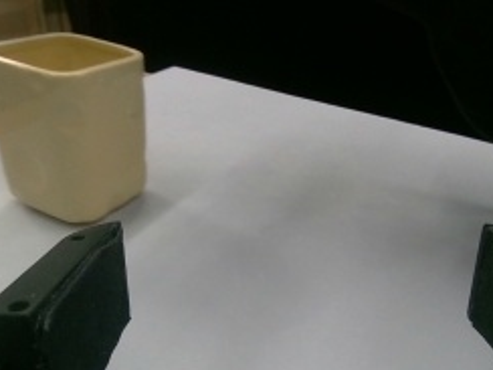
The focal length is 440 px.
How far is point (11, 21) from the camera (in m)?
1.66
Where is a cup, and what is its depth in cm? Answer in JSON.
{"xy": [63, 85], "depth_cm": 25.5}
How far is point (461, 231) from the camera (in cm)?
36.7
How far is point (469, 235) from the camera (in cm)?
36.3
